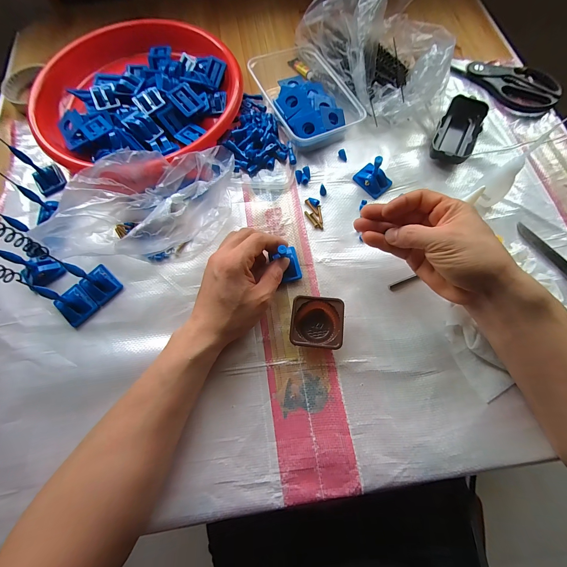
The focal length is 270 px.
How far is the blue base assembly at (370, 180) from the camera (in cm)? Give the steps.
Endpoints: (353, 180), (382, 157)
True span ≈ 4.8 cm
Apparent span = √((382 − 353)² + (180 − 157)²) = 37 px
Distance from the camera = focal length × true span / apparent span = 270 × 4.8 / 37 = 35.0 cm
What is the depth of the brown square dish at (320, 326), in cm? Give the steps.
Endpoints: (290, 323), (343, 323)
True span ≈ 5.8 cm
Apparent span = 343 − 290 = 53 px
Distance from the camera = focal length × true span / apparent span = 270 × 5.8 / 53 = 29.5 cm
